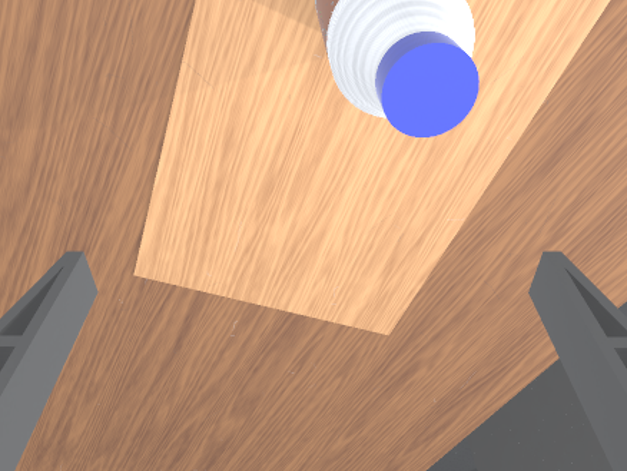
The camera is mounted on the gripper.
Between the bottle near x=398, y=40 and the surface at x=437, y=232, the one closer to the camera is the bottle near x=398, y=40.
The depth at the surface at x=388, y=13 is 17 centimeters.
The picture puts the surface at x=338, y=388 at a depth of 48 centimeters.
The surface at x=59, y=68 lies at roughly 29 centimeters from the camera.
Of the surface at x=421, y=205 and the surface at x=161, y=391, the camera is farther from the surface at x=161, y=391.
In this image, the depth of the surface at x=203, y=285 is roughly 39 centimeters.
